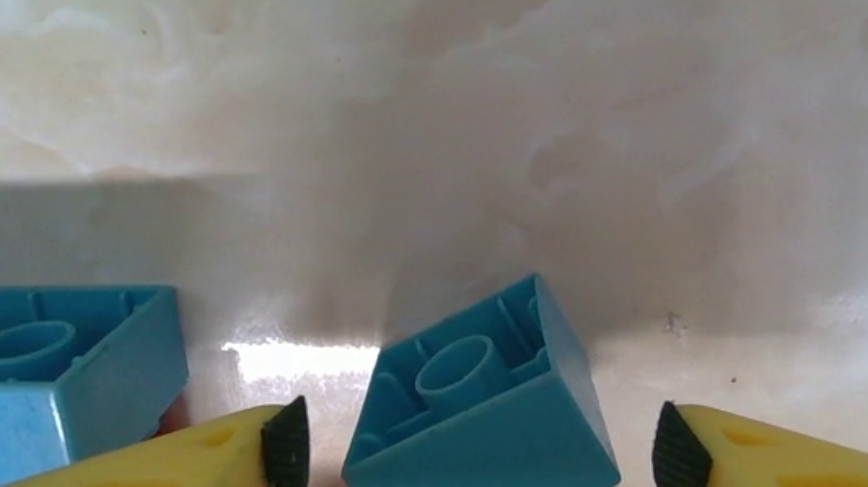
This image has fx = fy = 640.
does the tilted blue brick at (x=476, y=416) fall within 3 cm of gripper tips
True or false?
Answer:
True.
